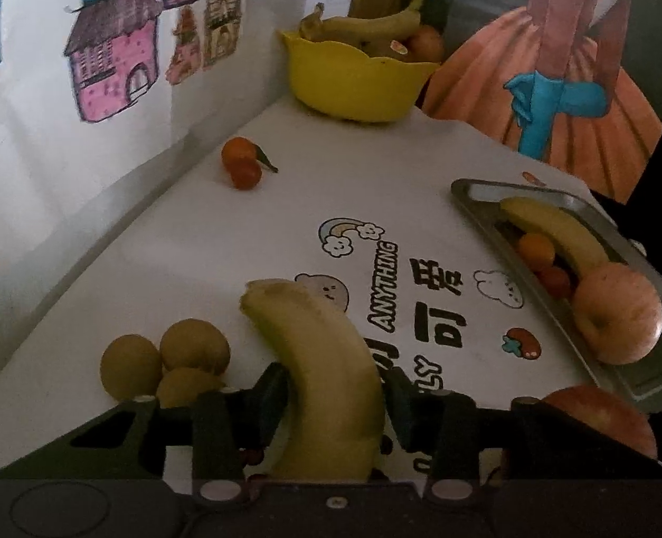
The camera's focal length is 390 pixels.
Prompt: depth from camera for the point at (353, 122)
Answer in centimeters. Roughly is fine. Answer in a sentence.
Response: The range from the camera to the point at (353, 122) is 48 cm.

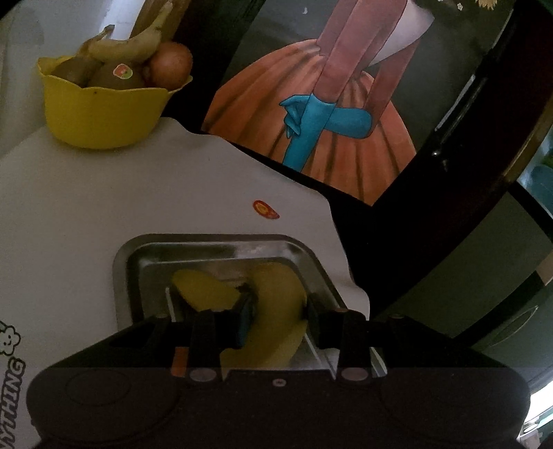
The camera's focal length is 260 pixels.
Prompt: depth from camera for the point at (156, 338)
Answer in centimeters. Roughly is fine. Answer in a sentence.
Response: The range from the camera to the point at (156, 338) is 8 cm.

